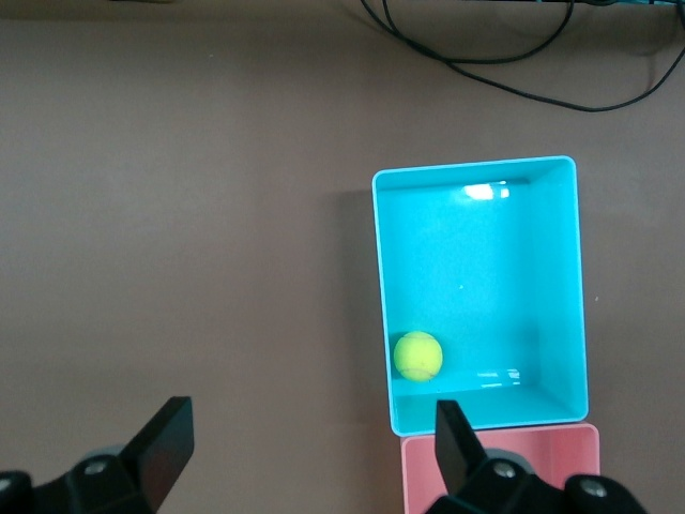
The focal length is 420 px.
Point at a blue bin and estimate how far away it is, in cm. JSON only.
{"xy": [482, 269], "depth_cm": 58.9}
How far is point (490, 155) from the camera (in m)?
0.58
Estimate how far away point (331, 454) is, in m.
0.60
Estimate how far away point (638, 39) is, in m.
0.57
